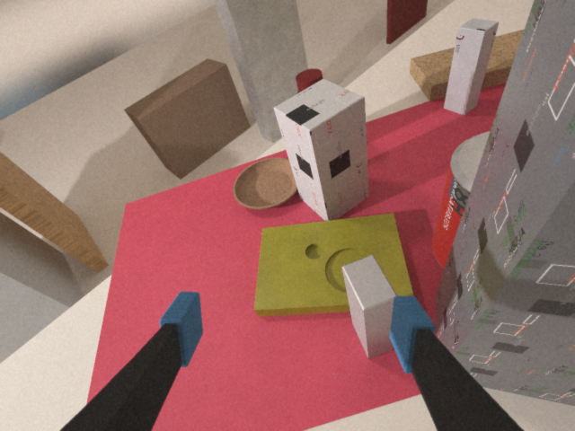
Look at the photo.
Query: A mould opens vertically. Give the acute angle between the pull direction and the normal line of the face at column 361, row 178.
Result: ~90 deg
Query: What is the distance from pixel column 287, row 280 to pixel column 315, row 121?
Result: ~145 mm
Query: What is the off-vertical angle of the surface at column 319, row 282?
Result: ~90 deg
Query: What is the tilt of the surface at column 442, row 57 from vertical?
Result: ~90 deg
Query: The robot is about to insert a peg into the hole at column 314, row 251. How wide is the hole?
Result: ~18 mm
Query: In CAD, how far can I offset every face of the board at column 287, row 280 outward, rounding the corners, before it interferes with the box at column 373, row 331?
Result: ~5 mm
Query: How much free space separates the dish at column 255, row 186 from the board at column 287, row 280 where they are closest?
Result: ~30 mm
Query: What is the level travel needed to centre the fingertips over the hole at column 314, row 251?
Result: ~123 mm
